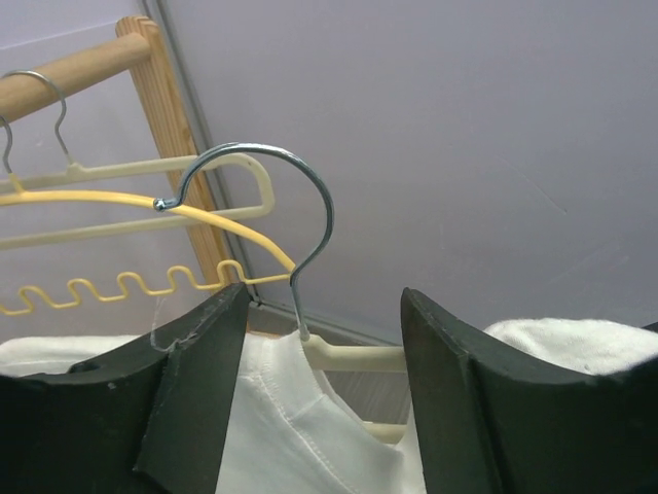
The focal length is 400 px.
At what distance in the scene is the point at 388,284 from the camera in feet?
2.420

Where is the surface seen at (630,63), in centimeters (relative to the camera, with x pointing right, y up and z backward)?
(30.1, 18.5, -39.7)

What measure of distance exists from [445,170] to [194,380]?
0.524m

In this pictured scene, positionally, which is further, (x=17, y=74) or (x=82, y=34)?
(x=82, y=34)

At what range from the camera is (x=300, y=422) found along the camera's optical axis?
0.485 ft

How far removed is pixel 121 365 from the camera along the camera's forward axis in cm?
7.4

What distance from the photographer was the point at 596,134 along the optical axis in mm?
445

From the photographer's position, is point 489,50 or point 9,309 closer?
point 489,50

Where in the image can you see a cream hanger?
(358, 357)

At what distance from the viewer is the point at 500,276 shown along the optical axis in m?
0.615

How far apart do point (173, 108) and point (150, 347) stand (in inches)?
17.45

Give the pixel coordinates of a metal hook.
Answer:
(327, 206)

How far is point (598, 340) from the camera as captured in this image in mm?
139

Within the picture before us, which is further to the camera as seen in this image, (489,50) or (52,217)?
(52,217)

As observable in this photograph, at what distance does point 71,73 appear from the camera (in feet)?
1.109

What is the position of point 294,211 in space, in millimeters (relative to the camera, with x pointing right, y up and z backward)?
(-64, 69, -742)

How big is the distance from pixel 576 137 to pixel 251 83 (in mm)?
455

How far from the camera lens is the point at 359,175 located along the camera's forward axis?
629 mm

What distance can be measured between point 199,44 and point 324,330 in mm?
554
